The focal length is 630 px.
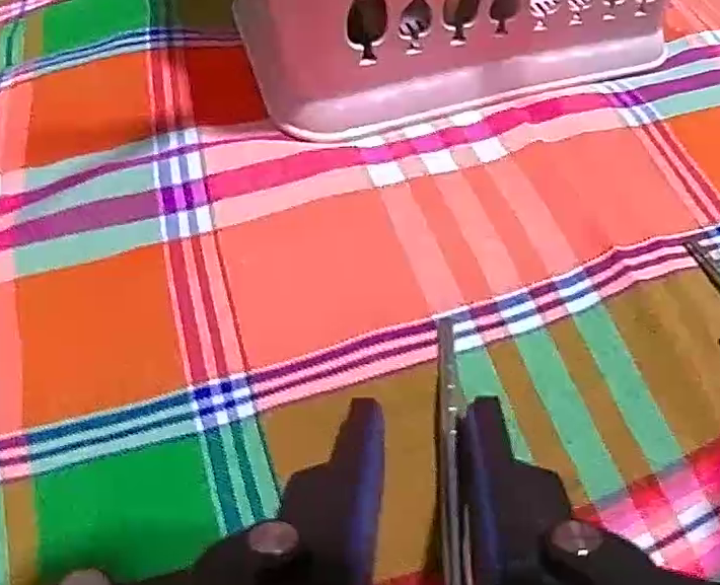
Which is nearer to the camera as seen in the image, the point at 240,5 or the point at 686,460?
the point at 686,460

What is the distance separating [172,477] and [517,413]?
0.245 feet

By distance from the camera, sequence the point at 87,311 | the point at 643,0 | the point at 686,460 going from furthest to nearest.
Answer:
the point at 643,0 → the point at 87,311 → the point at 686,460

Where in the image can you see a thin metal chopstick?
(450, 473)

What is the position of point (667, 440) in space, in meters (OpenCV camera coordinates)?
(0.067, 0.033, 0.123)

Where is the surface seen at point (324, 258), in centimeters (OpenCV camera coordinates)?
(-0.9, -0.8, 15.2)

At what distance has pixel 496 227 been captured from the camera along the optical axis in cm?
15.5

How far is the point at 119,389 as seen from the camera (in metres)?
0.14

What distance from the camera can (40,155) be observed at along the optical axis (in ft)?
0.56

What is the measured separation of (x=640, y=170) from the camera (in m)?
0.16

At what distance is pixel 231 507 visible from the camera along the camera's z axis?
0.12 metres

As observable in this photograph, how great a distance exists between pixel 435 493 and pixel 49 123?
0.16m

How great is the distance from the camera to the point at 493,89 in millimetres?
182

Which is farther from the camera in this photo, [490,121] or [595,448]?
[490,121]

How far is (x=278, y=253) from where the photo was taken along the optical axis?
15.3cm

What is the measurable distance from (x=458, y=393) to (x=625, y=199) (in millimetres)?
75

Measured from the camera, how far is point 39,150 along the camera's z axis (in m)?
0.17

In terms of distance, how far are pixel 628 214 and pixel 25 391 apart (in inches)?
6.30
